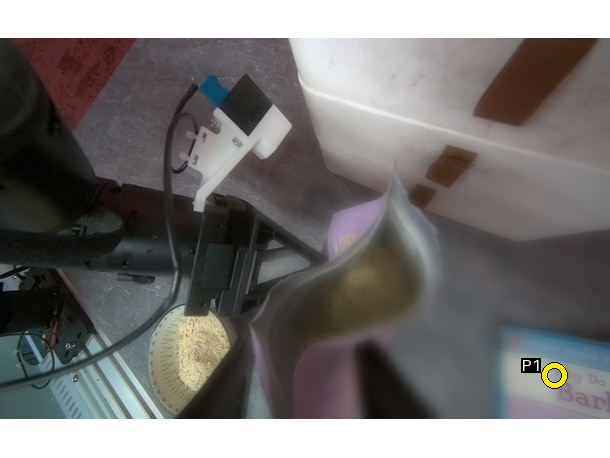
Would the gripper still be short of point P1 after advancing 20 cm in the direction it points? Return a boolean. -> false
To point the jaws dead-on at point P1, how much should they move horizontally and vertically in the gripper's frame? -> right by 25.2 cm, down by 13.3 cm
